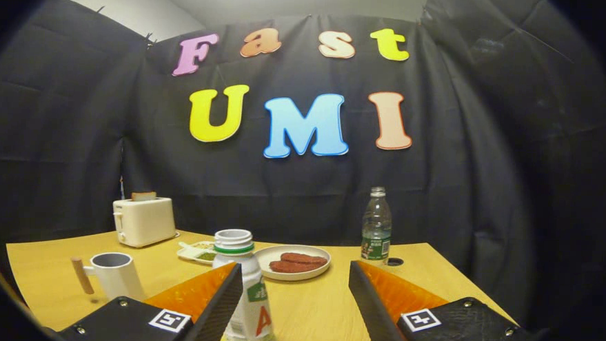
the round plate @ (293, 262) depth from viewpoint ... 50.4 centimeters
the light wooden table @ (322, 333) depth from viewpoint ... 23.3 centimeters
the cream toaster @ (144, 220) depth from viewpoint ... 62.5 centimeters
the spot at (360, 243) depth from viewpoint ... 84.9 centimeters
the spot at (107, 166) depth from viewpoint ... 104.3 centimeters
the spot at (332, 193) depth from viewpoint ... 89.3 centimeters
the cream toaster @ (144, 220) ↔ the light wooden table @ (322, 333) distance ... 70.0 centimeters
